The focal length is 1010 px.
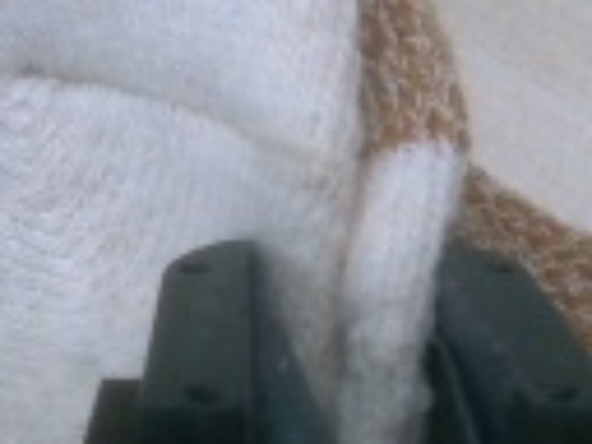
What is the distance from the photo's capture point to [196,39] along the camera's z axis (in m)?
0.093

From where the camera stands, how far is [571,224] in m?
0.143

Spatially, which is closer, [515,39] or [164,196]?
[164,196]

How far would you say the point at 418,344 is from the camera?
86mm

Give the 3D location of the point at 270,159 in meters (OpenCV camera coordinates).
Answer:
(-0.002, -0.006, 0.091)

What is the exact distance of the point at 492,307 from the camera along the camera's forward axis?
82mm

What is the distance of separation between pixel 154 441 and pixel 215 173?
3.2 cm

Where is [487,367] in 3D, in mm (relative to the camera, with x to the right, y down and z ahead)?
(14, 11, 75)

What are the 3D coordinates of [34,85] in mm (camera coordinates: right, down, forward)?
(-26, -14, 101)

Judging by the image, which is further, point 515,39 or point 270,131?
point 515,39

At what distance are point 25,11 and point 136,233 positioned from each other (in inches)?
1.00

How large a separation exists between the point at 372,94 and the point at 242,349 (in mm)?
30

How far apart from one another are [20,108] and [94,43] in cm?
1.0

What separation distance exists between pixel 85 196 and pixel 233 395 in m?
0.036

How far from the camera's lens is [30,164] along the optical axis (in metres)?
0.099

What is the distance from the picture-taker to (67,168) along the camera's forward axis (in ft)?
0.322

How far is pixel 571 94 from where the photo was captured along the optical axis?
0.488 ft

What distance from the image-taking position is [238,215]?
0.093m

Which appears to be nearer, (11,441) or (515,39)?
(11,441)

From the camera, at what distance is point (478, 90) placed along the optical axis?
6.02 inches
